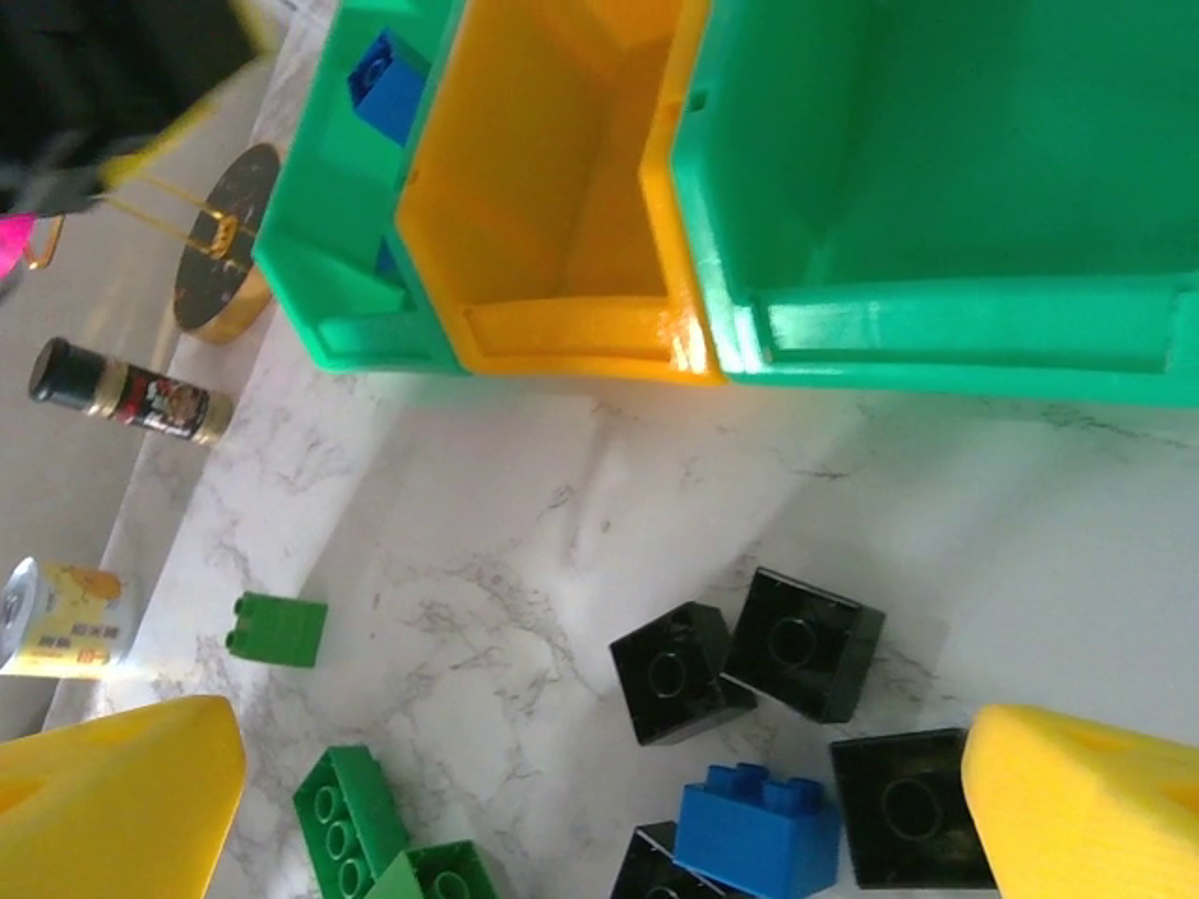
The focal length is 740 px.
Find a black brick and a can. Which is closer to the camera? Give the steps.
Black brick: pixel (660, 871), depth ≈ 19.8 cm
Can: pixel (57, 620), depth ≈ 46.5 cm
Compare the depths: 19.8 < 46.5
Answer: black brick
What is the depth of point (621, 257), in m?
0.30
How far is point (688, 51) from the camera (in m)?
0.20
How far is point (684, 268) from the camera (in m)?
0.20
